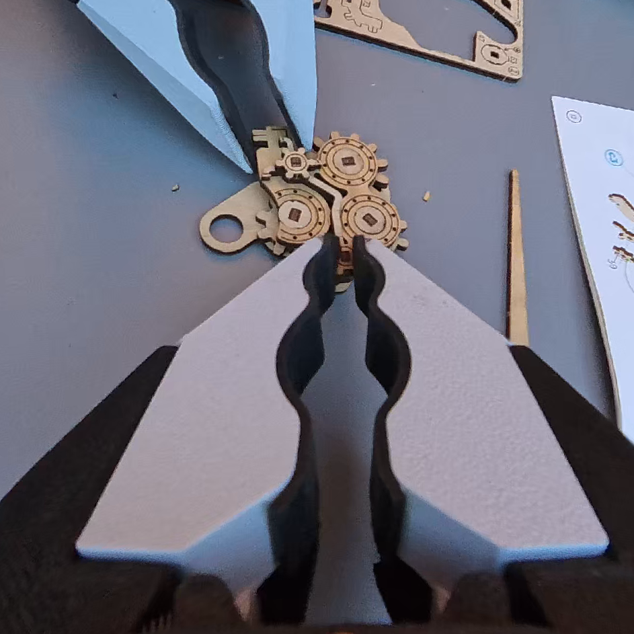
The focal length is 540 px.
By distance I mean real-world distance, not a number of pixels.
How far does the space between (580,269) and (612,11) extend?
146 millimetres

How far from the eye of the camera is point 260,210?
171 mm

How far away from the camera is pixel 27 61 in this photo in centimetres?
18.1

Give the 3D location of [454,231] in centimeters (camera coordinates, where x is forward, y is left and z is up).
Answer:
(18.4, -4.8, 3.0)

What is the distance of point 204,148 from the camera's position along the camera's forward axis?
0.180 metres

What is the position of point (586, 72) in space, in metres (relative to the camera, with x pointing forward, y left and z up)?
(0.224, -0.118, 0.107)

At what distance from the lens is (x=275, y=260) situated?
6.69 inches

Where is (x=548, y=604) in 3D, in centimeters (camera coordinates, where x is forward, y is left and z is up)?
(5.9, -2.5, -3.1)

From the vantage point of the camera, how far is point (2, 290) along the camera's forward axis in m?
0.154

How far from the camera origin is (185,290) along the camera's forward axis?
162 mm

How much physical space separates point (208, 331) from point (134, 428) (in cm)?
2.4

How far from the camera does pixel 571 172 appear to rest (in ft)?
0.658

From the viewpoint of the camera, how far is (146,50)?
15.0 cm

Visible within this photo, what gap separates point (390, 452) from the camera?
7.7 cm
